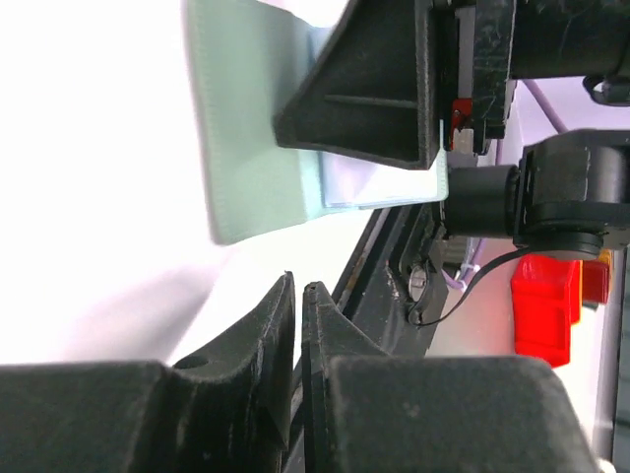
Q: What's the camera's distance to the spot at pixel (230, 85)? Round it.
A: 16 centimetres
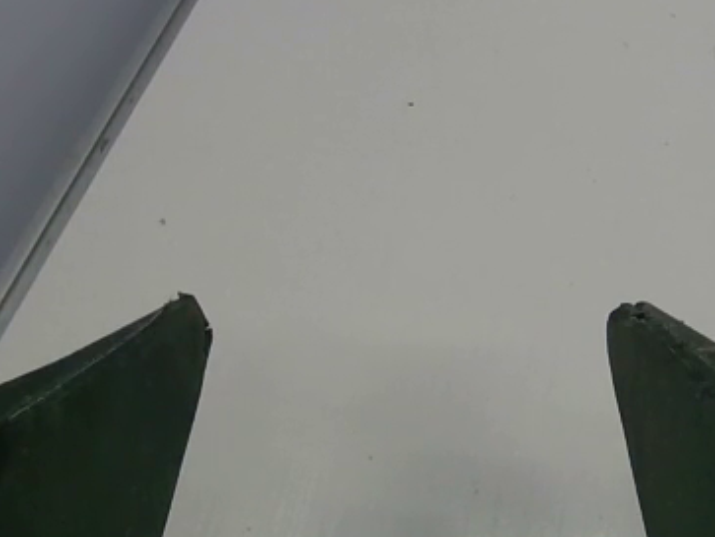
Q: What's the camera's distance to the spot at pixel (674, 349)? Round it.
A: 11 centimetres
